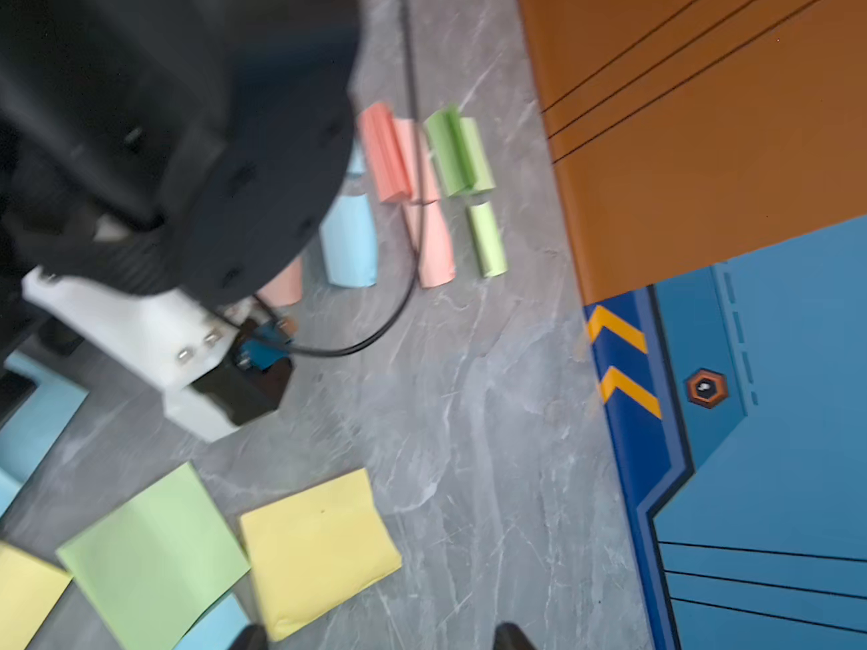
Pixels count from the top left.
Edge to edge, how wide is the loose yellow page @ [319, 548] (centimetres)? Maybe 10.5 cm.
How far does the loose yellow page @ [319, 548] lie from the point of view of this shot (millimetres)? Estimated at 321 mm.
